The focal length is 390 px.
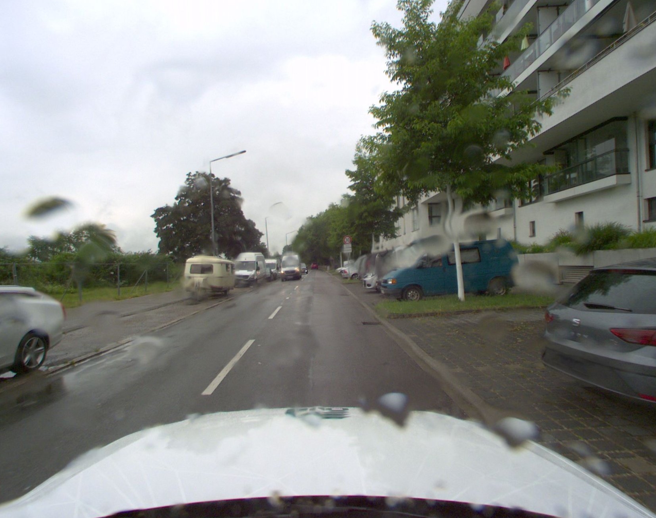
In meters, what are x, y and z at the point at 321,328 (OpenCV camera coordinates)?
(-0.19, 1.57, 8.84)

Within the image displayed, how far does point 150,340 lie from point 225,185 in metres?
59.7

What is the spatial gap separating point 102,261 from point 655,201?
1428 inches

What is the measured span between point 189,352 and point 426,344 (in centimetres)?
419

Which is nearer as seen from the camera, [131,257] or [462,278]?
[462,278]

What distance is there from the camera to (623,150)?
58.2 feet

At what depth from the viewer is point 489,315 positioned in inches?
374

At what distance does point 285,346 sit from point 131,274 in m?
34.4

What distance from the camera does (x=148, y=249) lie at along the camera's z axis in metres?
41.1

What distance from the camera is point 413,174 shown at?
36.1 ft

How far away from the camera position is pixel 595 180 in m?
16.7

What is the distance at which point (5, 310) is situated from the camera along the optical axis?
5728 millimetres

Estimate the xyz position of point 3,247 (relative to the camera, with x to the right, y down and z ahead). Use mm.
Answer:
(-20732, -753, 23676)

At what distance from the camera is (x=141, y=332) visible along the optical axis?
9.79 meters

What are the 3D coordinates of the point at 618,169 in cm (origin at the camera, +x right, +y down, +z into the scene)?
(1171, -357, 1619)

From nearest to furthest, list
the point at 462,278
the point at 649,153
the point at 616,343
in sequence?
1. the point at 616,343
2. the point at 462,278
3. the point at 649,153

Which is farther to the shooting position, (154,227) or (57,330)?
(154,227)

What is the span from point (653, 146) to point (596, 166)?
9.26 feet

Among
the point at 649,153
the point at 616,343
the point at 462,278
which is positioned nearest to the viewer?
the point at 616,343

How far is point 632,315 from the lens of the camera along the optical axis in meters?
3.15

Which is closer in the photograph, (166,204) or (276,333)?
(276,333)

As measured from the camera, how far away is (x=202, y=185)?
63799 millimetres

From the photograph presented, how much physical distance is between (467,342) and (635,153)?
546 inches
